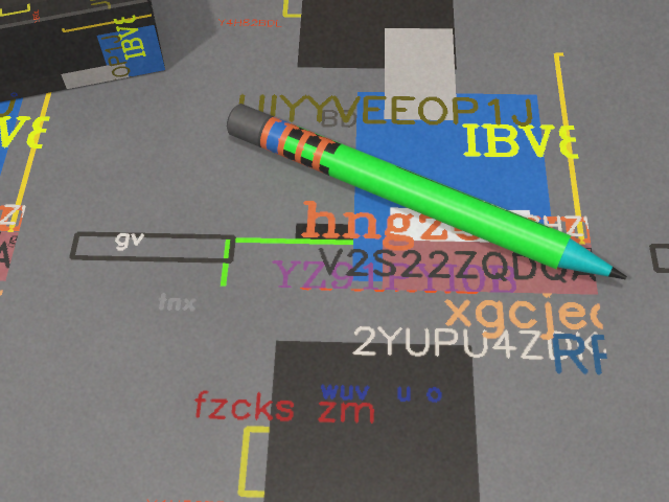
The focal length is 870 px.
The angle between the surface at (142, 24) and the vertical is 0 deg.
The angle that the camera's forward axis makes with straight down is 32 deg.
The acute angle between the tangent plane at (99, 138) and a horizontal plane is 0 deg.
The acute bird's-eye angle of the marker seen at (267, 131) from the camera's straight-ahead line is 61 deg.
